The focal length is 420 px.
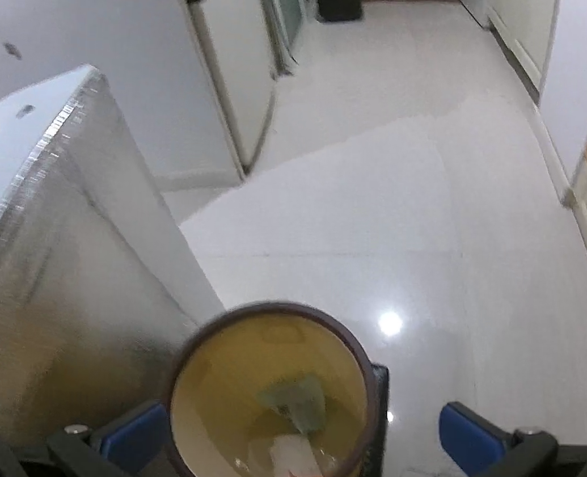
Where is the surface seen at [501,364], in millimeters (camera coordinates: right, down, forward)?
(505, 291, 900)

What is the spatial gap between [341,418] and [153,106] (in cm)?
104.5

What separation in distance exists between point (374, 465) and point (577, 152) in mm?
1067

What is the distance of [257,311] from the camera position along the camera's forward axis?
20.26 inches

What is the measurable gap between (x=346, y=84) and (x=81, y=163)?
1489 mm

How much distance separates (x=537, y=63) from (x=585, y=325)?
3.417 ft

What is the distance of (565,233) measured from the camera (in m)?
1.097

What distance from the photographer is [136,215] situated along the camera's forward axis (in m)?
0.601

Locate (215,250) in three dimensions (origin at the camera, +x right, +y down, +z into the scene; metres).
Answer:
(-0.239, 0.035, 1.280)

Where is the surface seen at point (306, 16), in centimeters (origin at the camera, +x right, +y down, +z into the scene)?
(6.7, -134.5, 229.6)

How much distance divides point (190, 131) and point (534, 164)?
115.7cm

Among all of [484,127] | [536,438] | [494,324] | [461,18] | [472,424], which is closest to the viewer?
[536,438]

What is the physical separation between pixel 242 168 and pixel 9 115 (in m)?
0.959

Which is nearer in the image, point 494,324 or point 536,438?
point 536,438

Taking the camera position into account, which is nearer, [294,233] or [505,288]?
[505,288]

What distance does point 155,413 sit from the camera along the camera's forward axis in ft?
0.371

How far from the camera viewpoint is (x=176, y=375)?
480 millimetres

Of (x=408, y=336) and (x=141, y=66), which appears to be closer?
(x=408, y=336)

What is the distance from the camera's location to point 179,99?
119.6 cm

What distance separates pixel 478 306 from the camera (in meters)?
1.009

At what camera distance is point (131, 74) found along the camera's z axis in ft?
3.687

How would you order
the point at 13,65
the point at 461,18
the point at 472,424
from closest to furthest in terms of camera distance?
the point at 472,424
the point at 13,65
the point at 461,18

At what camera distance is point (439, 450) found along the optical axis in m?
0.805
